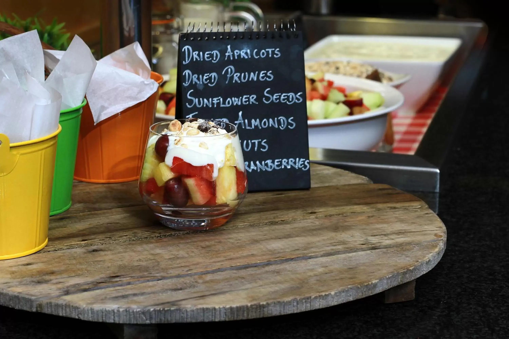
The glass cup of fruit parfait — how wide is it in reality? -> Approx. 0.093 metres.
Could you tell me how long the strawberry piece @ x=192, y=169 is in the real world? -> Approx. 0.036 metres.
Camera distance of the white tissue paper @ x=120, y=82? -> Approx. 0.971 metres.
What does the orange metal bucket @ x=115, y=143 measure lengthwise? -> Approx. 0.136 metres.
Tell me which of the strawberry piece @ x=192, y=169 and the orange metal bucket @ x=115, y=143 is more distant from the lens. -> The orange metal bucket.
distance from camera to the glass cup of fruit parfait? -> Approx. 0.856 metres.
